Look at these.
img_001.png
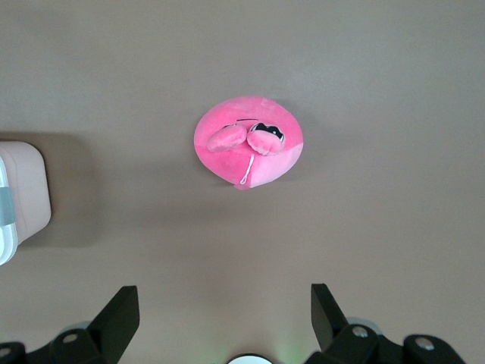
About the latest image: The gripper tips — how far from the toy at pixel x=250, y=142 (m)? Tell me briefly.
About 0.287 m.
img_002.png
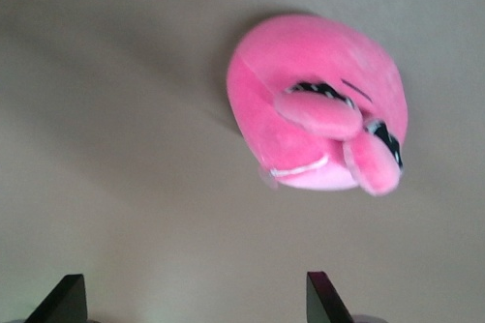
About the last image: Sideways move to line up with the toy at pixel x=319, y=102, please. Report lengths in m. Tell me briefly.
0.080 m to the right or so.
